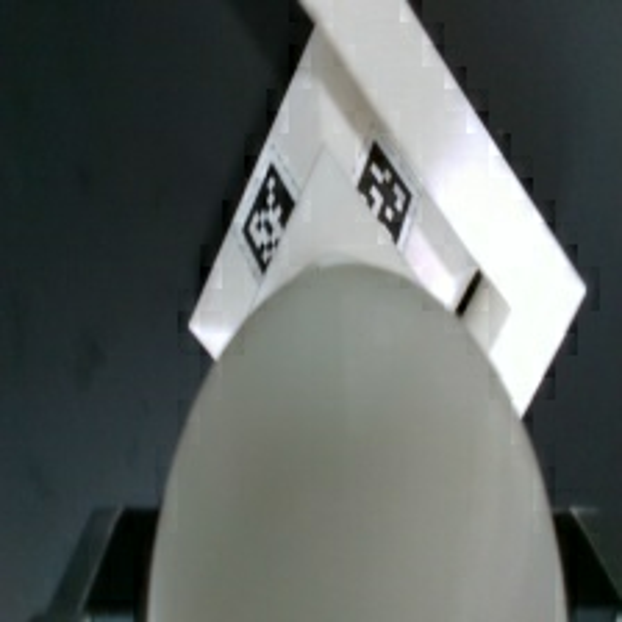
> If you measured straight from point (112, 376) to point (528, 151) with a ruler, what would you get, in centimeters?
about 18.8 centimeters
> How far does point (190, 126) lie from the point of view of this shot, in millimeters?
about 181 millimeters
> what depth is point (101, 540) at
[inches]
about 3.4 inches
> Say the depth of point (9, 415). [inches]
about 7.9 inches
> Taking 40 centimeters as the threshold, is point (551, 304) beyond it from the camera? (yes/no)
no
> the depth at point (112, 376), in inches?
about 7.8 inches
